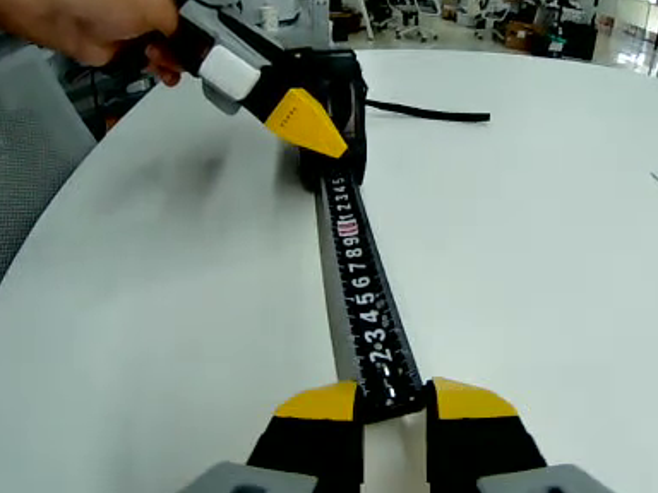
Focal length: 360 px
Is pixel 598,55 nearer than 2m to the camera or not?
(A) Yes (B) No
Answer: B
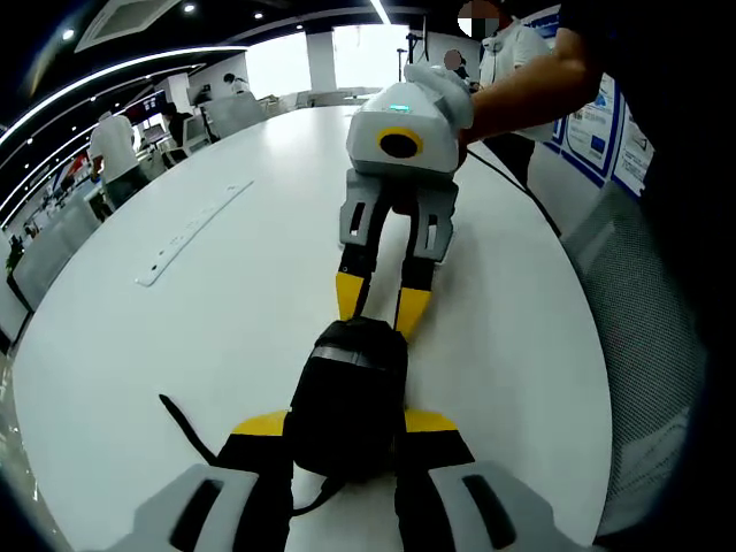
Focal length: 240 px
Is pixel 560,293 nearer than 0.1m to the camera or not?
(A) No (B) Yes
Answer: A
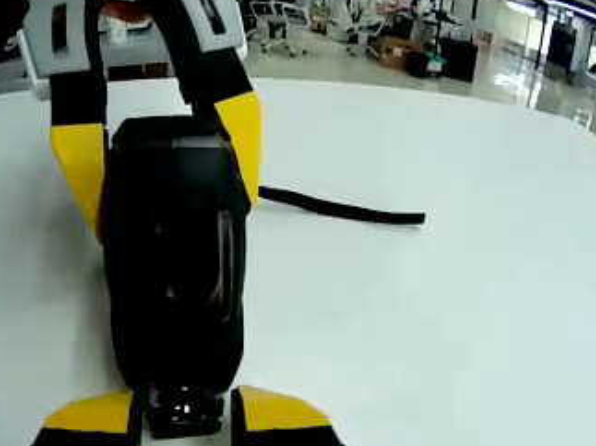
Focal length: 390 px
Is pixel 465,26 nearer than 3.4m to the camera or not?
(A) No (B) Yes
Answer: A
